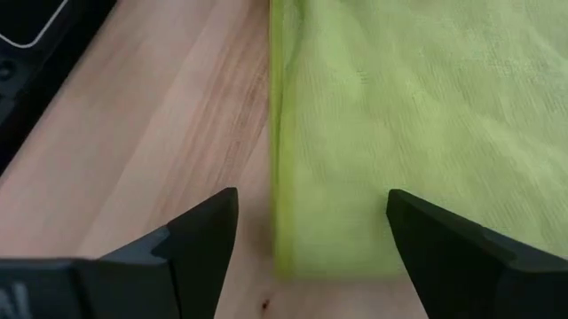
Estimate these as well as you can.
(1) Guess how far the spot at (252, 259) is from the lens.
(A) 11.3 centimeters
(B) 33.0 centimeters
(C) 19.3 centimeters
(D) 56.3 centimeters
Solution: A
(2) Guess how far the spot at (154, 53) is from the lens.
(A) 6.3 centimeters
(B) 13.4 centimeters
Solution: B
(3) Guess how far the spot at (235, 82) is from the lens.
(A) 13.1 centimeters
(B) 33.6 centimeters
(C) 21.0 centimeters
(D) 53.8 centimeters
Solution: A
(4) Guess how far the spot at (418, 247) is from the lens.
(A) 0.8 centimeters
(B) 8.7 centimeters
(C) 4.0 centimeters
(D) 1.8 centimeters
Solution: B
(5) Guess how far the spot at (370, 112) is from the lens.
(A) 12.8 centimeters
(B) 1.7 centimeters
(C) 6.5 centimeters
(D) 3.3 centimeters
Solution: A
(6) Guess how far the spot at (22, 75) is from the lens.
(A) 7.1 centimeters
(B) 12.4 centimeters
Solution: B
